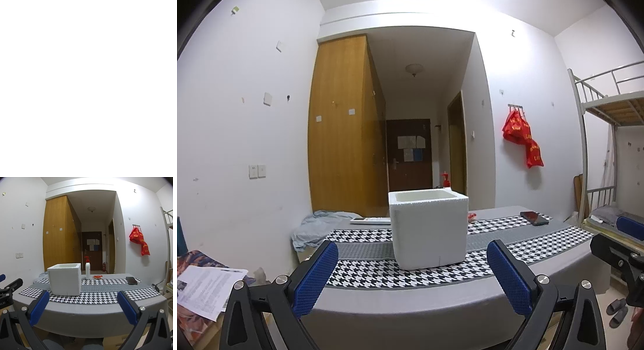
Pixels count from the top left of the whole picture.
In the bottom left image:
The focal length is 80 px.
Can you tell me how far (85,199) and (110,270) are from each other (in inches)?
105.23

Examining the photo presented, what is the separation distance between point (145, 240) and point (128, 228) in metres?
0.473

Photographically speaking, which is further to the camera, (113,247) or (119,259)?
(113,247)

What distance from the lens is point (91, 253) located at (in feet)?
13.730

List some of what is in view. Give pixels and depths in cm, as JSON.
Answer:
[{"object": "white pump bottle", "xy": [87, 270], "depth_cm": 68.6}, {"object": "black phone", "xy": [131, 280], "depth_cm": 57.9}, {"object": "small red soft packet", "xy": [97, 276], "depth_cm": 70.4}]

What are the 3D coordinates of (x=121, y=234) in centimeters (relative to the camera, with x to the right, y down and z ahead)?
(80.8, -67.3, 167.3)

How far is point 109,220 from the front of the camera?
2672 millimetres

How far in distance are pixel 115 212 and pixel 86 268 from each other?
2052mm

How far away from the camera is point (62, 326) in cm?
28.1

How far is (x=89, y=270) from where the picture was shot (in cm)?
69.4

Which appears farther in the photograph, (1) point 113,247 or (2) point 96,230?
(2) point 96,230

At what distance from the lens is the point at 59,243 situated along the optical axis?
5.581 ft

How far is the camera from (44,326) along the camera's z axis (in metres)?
0.289

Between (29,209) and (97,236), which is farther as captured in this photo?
(97,236)

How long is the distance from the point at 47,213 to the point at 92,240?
279.1 cm

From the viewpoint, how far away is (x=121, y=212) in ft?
4.656

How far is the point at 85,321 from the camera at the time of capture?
10.81 inches

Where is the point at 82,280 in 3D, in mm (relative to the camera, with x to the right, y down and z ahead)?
(-37, 143, 700)
